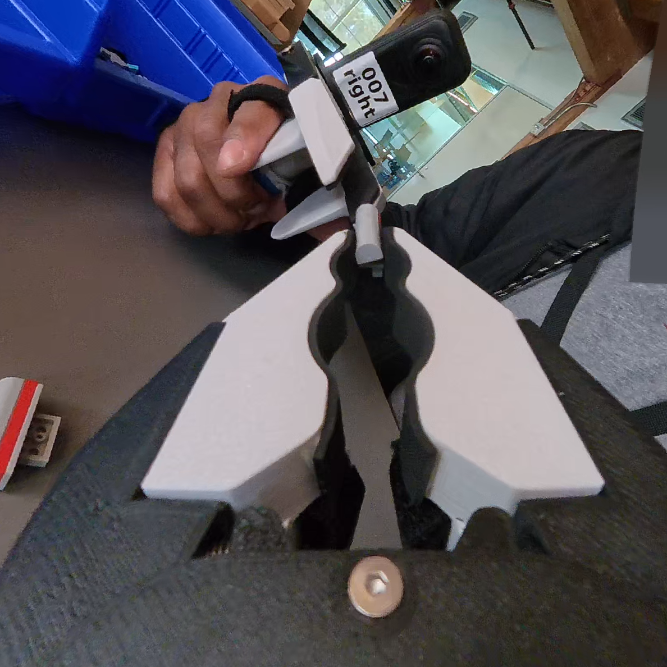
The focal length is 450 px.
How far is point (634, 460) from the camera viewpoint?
6.6 cm

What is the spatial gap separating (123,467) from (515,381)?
0.06m

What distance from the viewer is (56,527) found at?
0.220ft

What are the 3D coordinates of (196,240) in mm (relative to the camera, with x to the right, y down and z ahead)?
(-93, -66, 313)

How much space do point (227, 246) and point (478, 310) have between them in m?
0.28

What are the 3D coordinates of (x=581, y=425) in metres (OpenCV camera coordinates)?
(0.040, 0.014, 0.071)

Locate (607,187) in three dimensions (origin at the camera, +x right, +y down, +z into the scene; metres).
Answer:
(0.218, -0.116, 0.329)

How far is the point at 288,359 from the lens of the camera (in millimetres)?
88

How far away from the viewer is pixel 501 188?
39.6 cm

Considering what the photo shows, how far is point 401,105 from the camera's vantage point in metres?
0.27

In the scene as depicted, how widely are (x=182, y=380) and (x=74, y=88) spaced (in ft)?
0.74

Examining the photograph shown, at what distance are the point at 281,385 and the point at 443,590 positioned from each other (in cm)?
4.2

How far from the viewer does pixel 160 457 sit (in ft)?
0.24

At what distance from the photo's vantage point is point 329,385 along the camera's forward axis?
83mm

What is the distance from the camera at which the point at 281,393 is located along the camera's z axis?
8.1 cm

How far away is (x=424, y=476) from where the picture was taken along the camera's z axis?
0.248ft
